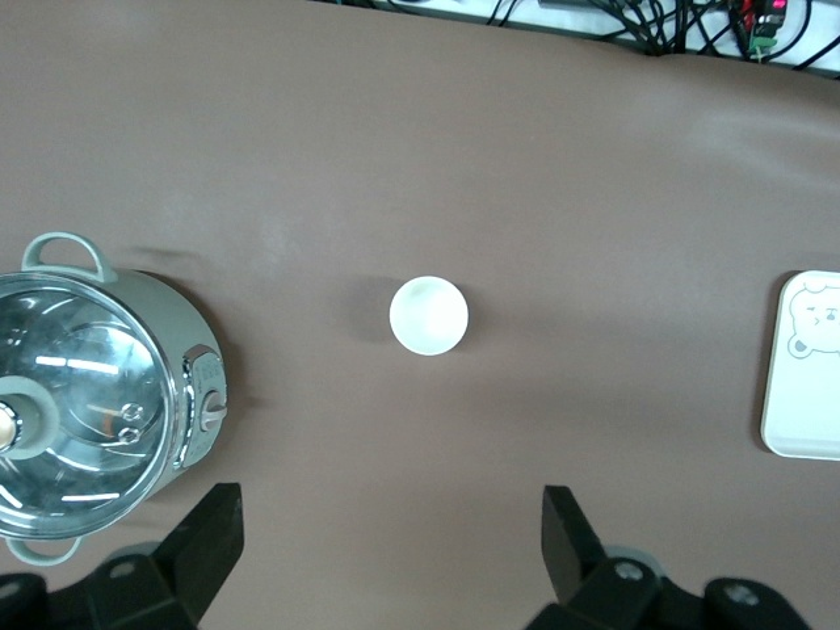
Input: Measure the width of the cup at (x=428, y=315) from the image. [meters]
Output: 0.080 meters
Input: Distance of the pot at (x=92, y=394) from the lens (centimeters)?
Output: 52.4 centimeters
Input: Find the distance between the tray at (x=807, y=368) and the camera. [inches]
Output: 23.5 inches
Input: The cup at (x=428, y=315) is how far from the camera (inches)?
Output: 20.3 inches
